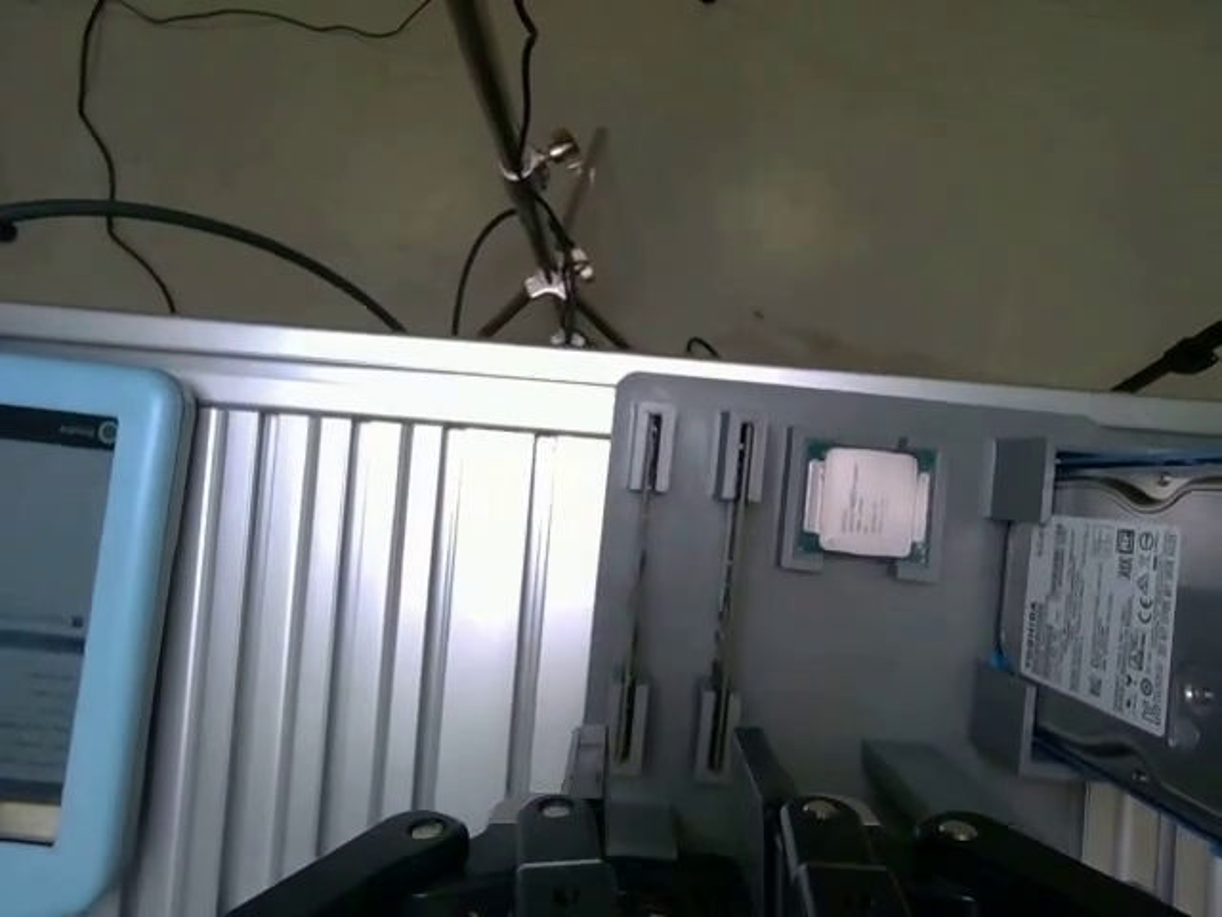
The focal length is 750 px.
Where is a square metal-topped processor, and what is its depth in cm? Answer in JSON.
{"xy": [863, 507], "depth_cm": 30.0}
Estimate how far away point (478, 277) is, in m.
1.164
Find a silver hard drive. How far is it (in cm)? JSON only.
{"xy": [1117, 621], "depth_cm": 23.7}
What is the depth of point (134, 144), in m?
1.173
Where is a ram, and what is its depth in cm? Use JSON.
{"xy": [726, 575], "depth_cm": 30.7}
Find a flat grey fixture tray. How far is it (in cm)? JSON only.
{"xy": [841, 669], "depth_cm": 31.1}
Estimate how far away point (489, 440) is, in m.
0.323
